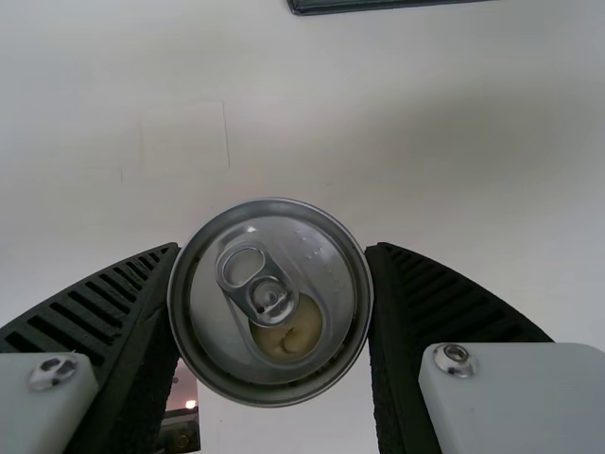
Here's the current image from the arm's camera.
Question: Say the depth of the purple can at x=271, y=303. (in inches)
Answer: around 3.9 inches

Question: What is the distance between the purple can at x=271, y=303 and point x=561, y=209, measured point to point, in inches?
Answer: around 10.4 inches

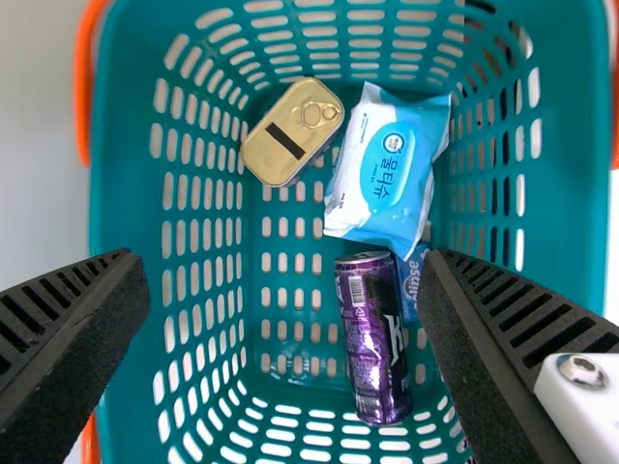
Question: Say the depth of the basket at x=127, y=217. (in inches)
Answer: around 8.5 inches

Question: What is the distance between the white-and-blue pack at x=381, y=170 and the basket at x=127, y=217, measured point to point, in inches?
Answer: around 8.1 inches

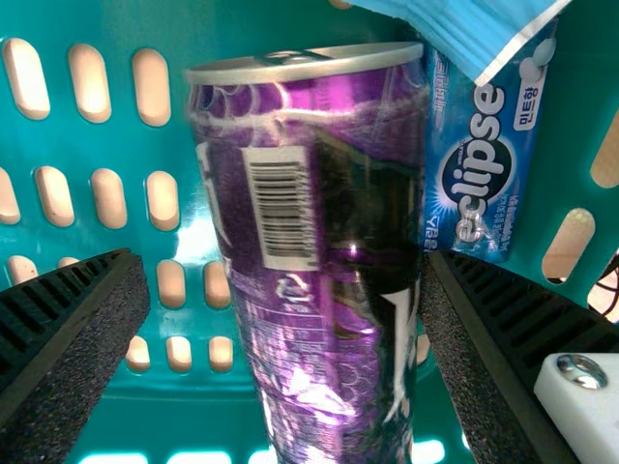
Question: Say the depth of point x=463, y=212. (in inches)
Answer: around 4.6 inches

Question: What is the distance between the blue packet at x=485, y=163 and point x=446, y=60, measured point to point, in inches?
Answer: around 1.3 inches

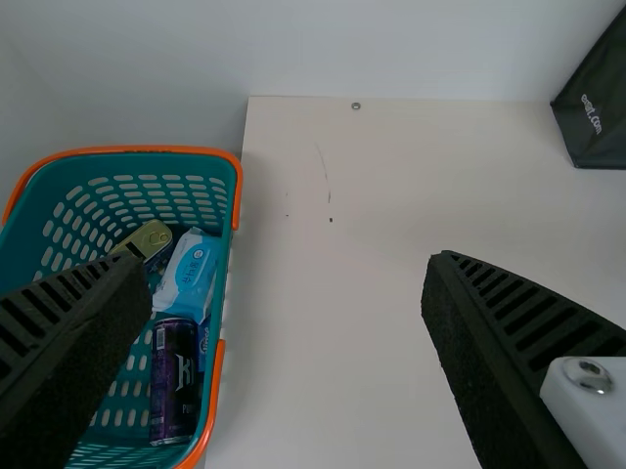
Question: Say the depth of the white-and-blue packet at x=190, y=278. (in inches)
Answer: around 21.8 inches

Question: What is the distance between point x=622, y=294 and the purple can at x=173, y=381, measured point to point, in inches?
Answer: around 22.4 inches

